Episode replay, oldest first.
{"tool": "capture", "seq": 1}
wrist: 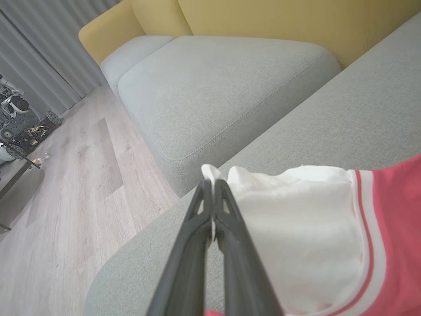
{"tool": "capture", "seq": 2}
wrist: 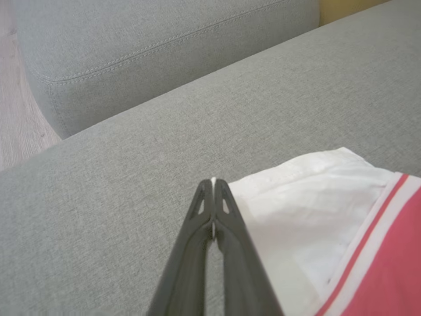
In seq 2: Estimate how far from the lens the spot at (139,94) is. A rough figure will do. 1ft.
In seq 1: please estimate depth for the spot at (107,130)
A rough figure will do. 6ft.
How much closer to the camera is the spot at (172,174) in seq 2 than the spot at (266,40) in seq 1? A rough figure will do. 2ft.
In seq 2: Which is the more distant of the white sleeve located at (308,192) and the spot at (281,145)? The spot at (281,145).
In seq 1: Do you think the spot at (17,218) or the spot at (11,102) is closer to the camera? The spot at (17,218).
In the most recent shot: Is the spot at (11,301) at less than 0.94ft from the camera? Yes.
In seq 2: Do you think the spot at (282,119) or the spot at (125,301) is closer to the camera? The spot at (125,301).
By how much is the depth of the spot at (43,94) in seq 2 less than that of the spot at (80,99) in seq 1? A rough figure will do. 9ft.
